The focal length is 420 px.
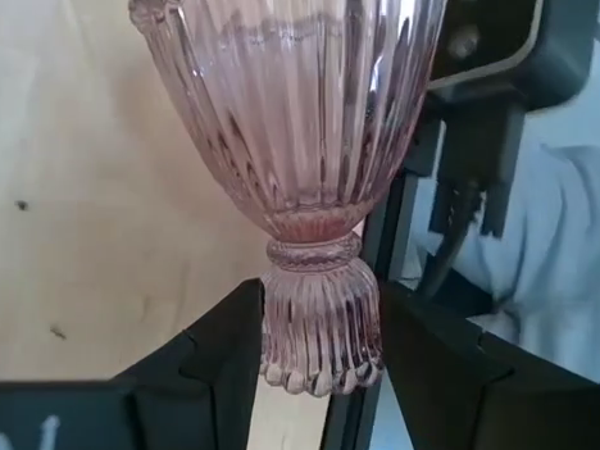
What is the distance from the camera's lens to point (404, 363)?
3.41 inches

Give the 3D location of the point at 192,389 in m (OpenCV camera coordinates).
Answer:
(-0.014, 0.022, 0.054)

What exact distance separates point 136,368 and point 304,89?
5.8 cm

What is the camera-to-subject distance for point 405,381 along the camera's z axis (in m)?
0.086

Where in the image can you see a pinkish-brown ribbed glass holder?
(294, 110)

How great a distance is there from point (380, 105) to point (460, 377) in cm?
5.2

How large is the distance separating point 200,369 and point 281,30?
0.060 meters

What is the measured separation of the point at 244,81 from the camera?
0.080 m

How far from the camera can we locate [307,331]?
3.77 inches

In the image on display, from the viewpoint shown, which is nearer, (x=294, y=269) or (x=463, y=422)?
(x=463, y=422)

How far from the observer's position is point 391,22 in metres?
0.078

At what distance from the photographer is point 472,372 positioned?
6.3 centimetres

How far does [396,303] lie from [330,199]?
27 mm

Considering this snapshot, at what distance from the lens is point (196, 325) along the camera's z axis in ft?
0.252

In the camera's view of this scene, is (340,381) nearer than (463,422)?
No

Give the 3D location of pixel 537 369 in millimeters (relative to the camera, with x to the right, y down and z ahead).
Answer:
(36, 22, 63)

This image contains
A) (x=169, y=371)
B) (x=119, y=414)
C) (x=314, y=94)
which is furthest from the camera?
(x=314, y=94)

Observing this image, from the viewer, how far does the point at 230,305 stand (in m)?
0.087
